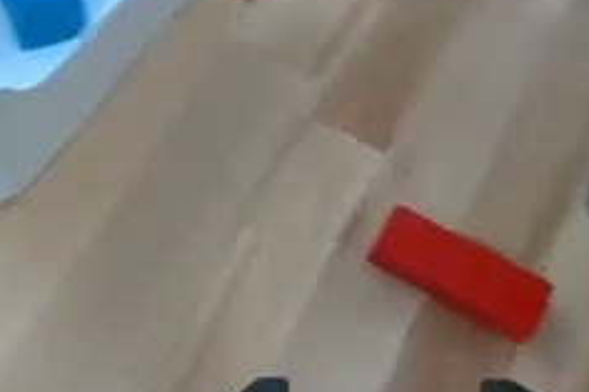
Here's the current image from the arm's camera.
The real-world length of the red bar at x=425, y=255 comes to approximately 7.4 centimetres.
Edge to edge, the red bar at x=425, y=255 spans 2.9 centimetres.
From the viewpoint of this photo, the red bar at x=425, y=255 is 33.5 centimetres away.
